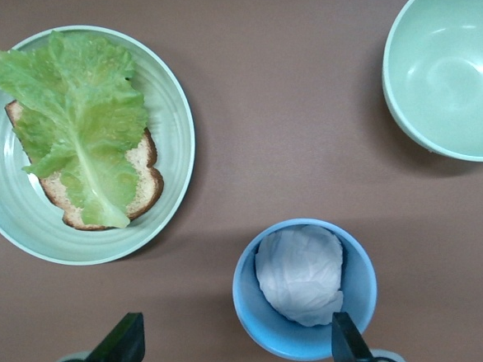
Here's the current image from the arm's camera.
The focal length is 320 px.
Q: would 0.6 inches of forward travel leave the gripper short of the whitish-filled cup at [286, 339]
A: Yes.
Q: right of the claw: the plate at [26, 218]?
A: No.
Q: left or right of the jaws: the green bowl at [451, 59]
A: Right, that's it.
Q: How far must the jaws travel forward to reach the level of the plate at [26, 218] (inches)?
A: Still 4.6 inches.
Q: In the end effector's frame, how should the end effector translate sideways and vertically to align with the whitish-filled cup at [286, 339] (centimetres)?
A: Move 2.7 centimetres right and 2.7 centimetres down.
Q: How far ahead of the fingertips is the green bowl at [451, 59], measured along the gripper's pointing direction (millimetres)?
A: I'd say 105 millimetres.
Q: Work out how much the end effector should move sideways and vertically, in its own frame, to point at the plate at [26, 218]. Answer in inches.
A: It's 7.6 inches left and 1.4 inches up in the gripper's frame.
